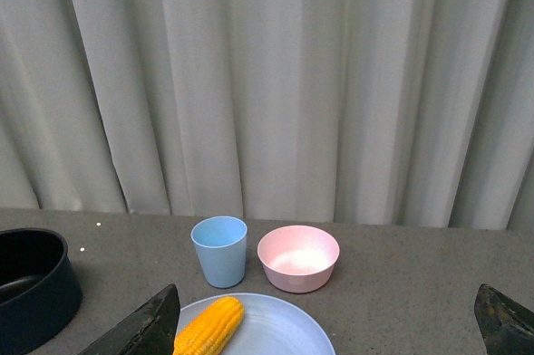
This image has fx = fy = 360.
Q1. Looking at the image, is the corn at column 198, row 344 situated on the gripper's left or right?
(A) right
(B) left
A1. B

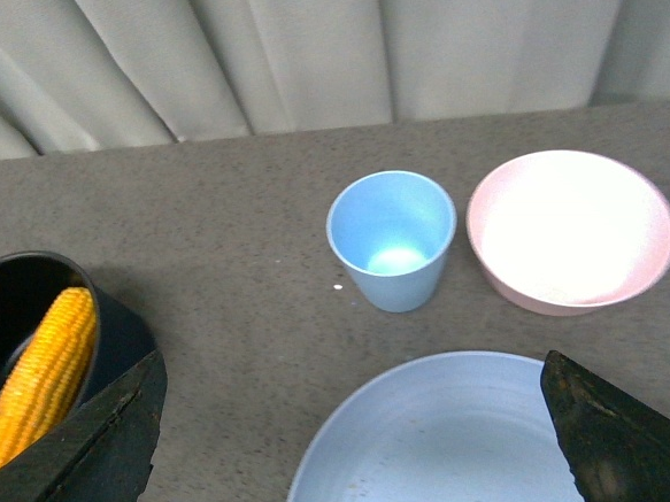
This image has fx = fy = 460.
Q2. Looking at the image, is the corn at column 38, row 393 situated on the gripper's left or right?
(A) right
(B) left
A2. B

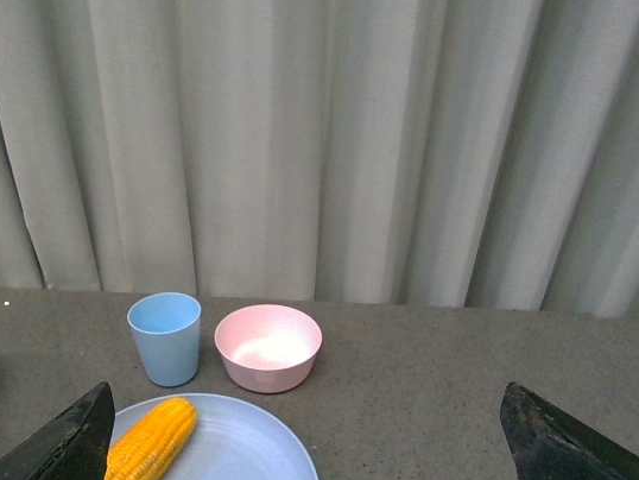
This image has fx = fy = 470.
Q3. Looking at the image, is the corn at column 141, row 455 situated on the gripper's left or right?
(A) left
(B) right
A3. A

